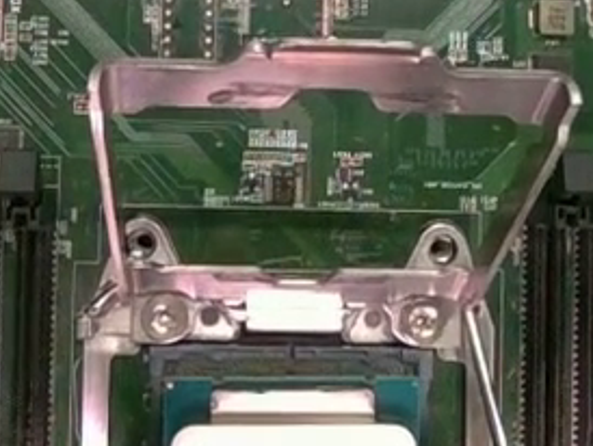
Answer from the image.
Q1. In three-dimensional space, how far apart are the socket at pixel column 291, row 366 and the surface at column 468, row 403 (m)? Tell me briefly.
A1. About 0.034 meters apart.

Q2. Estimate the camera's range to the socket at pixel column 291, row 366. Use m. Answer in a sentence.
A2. It's about 0.157 meters away.

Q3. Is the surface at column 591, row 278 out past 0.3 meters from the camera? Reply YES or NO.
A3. NO

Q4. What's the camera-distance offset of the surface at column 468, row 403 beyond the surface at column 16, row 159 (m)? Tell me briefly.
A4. 0.025 meters.

